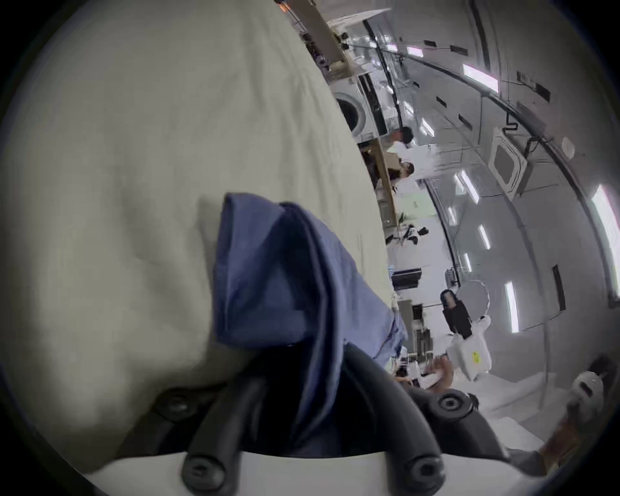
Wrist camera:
What depth would a depth sensor at the camera report for point x=452, y=158?
Answer:
about 5.06 meters
Estimate the distance between the camera and point x=448, y=119.
Answer:
about 4.81 meters
Please estimate how far point x=452, y=158 lies from point x=380, y=139.
Answer:
about 5.82 meters
Tell me: point x=380, y=139 or point x=420, y=256, which is nearer the camera?
Answer:
point x=380, y=139
I'd like the distance from the camera to point x=441, y=126.
Answer:
about 5.16 meters
